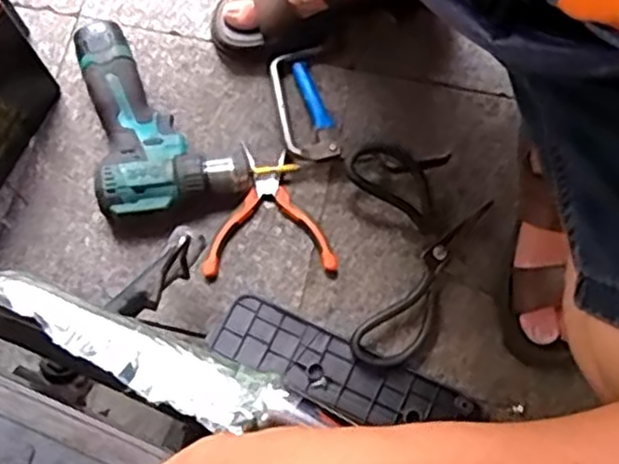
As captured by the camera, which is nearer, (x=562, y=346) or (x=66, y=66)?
(x=562, y=346)

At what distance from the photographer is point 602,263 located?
366 millimetres

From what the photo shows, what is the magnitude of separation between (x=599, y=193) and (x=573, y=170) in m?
0.03

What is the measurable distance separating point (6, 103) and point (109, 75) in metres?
0.10

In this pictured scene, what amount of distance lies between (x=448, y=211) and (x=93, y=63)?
0.37m

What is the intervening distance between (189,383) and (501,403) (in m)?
0.41

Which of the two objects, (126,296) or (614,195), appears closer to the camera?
(614,195)

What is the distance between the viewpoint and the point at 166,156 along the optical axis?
2.207 feet

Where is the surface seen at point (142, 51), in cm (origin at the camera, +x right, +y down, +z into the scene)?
(-17.5, -18.9, 75.5)

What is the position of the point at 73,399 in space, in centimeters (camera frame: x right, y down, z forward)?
(-15.5, 11.0, 47.4)

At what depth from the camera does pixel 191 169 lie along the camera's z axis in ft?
2.20

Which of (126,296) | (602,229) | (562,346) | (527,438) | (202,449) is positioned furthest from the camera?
(562,346)

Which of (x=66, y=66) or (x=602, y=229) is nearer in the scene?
(x=602, y=229)

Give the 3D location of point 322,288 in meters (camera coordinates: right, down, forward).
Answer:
(0.012, 0.053, 0.687)

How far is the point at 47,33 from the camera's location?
76.1cm

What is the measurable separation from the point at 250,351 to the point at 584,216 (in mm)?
354

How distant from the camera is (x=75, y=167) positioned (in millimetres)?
718

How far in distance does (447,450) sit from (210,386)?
0.423 ft

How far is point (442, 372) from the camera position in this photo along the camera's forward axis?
26.11 inches

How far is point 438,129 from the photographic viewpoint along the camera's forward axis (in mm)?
729

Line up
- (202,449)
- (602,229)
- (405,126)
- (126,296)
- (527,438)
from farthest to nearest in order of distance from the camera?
1. (405,126)
2. (126,296)
3. (602,229)
4. (202,449)
5. (527,438)

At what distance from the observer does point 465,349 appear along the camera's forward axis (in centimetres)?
67.0

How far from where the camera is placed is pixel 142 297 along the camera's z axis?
1.837ft
